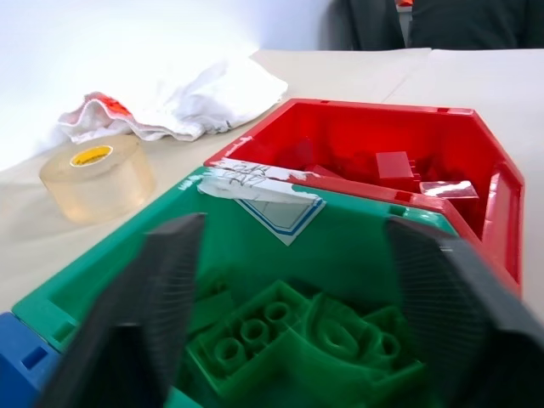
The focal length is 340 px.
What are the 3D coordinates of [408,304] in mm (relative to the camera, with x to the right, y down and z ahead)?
(37, 27, 88)

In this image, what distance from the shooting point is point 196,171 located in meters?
0.21

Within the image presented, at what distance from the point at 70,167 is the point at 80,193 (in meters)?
0.03

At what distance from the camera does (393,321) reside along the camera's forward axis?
16.4cm

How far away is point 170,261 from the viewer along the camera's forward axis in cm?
7.4

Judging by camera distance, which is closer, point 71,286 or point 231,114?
point 71,286

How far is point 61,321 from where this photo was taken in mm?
130

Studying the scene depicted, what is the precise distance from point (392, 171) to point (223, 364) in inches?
6.12

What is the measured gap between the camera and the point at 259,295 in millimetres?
188

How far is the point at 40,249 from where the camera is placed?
0.32 metres

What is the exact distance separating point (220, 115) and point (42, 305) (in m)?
0.38

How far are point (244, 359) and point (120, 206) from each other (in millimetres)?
238

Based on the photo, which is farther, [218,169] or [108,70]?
[108,70]

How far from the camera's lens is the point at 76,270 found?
15.1 centimetres

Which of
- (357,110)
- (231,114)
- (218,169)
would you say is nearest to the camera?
(218,169)

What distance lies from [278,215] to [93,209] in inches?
9.24

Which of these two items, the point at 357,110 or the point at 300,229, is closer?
the point at 300,229

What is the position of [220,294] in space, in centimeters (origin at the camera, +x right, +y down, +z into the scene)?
(-3.0, 5.5, 20.5)

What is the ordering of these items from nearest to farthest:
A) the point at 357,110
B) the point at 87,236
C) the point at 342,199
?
the point at 342,199, the point at 357,110, the point at 87,236

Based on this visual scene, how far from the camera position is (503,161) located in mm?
213

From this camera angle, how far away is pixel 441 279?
0.229ft

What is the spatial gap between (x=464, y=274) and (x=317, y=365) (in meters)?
0.11

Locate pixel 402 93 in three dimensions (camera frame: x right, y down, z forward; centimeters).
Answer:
(20.1, -16.8, 50.4)
